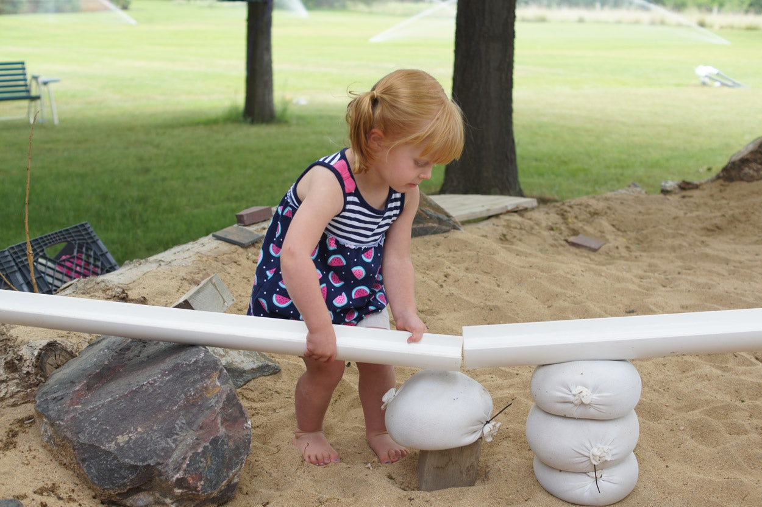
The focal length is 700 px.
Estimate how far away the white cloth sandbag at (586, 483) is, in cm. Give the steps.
Opposite edges: (535, 476), (638, 472)
Real size ≈ 30.4 cm
Size in pixels = √((638 - 535)² + (476 - 472)²) = 103 px
Distance = focal length × real size / size in pixels = 700 × 30.4 / 103 = 206.6 cm
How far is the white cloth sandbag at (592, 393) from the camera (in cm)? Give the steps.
Opposite edges: (530, 388), (641, 388)
Real size ≈ 31.7 cm
Size in pixels = 641 - 530 = 111 px
Distance = focal length × real size / size in pixels = 700 × 31.7 / 111 = 199.9 cm
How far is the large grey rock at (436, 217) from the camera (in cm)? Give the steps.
Opposite edges: (412, 227), (461, 227)
Real size ≈ 31.4 cm
Size in pixels = 461 - 412 = 49 px
Distance = focal length × real size / size in pixels = 700 × 31.4 / 49 = 448.6 cm
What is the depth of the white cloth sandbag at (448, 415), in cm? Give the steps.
Opposite edges: (385, 423), (499, 423)
Real size ≈ 34.2 cm
Size in pixels = 499 - 385 = 114 px
Distance = focal length × real size / size in pixels = 700 × 34.2 / 114 = 210.0 cm
